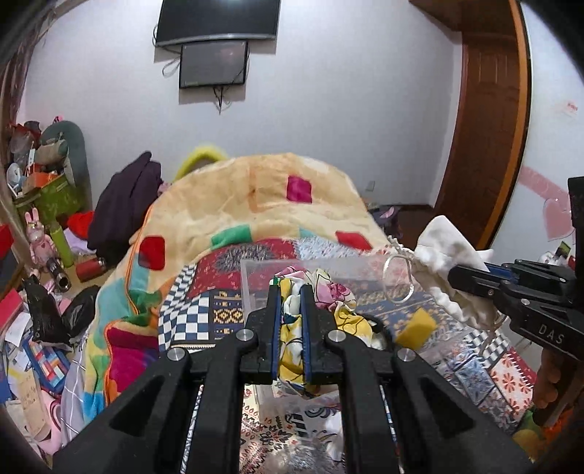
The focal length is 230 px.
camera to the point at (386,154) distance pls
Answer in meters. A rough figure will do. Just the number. 1.66
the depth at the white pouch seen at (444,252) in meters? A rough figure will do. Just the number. 0.14
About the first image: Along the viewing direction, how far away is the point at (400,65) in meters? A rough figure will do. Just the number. 1.22
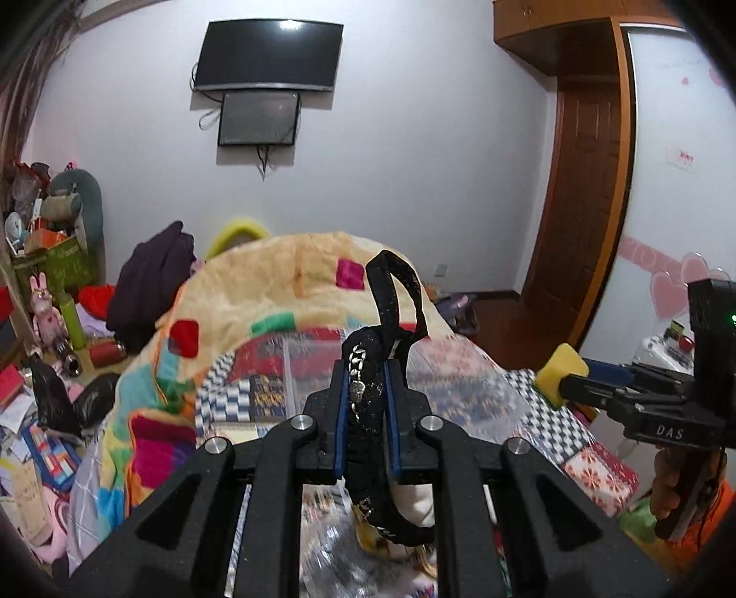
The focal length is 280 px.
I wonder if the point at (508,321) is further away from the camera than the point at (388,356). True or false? true
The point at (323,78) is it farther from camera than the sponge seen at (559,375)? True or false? true
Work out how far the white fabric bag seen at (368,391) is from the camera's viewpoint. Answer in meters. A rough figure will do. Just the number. 0.11
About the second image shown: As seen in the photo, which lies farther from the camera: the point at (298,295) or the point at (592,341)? point at (592,341)
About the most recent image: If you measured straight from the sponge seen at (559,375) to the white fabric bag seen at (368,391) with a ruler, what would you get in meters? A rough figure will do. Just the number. 0.15
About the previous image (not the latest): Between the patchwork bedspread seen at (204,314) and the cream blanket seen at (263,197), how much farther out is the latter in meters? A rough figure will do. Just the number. 0.39
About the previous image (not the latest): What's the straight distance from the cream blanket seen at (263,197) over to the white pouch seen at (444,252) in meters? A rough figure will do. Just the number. 0.56
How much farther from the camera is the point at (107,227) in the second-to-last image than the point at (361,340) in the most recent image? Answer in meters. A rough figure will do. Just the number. 0.40
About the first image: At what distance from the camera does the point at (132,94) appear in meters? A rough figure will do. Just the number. 0.92
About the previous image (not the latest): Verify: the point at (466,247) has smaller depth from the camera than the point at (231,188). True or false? true
